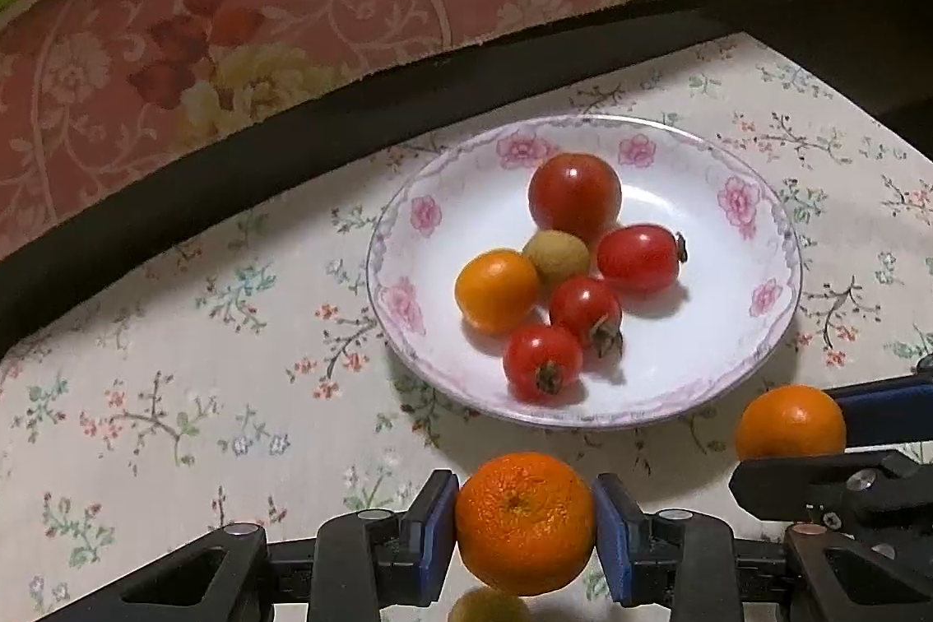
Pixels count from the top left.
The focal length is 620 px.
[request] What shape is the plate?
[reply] Round, with a raised rim
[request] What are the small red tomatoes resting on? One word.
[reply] Plate
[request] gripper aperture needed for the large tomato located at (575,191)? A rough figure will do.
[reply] approx. 42 mm
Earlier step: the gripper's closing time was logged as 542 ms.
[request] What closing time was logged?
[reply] 542 ms
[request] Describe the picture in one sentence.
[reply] A gripper holds an orange citrus fruit over a floral tablecloth, near a plate of small red, orange and tan fruits, with another gripper at the right by a second orange fruit.
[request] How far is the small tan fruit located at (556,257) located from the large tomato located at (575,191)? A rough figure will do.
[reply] approx. 33 mm
